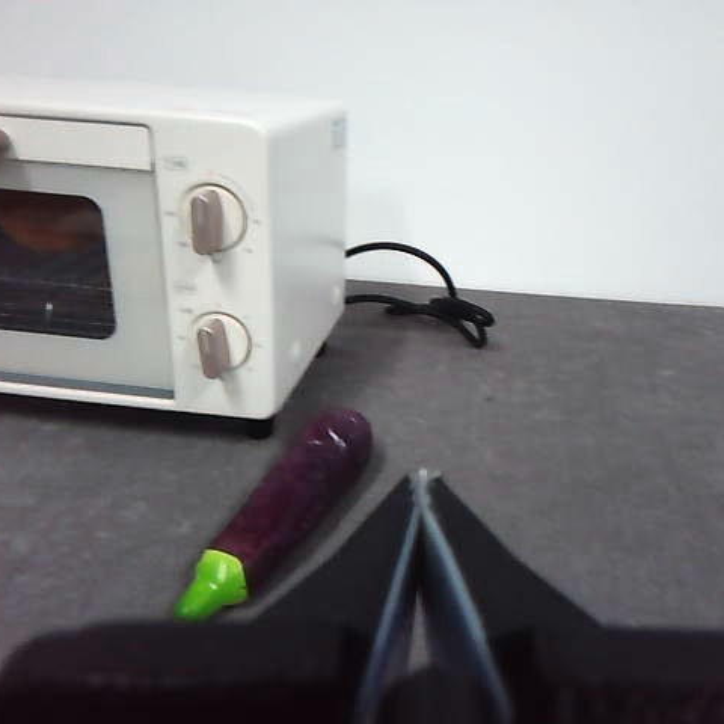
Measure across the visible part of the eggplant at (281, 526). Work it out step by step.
Actual size ≈ 3.5 cm
Endpoints: (248, 497), (301, 543)
Apparent size = sqrt((301 - 248)^2 + (543 - 497)^2) = 70 px
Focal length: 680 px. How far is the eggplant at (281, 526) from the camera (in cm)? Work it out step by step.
Depth = focal length * actual size / apparent size = 680 * 3.5 / 70 = 34.0 cm
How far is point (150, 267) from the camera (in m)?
0.397
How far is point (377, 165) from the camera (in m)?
0.750
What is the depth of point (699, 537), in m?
0.399
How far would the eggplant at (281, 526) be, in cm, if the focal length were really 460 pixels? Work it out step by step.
Depth = focal length * actual size / apparent size = 460 * 3.5 / 70 = 23.0 cm
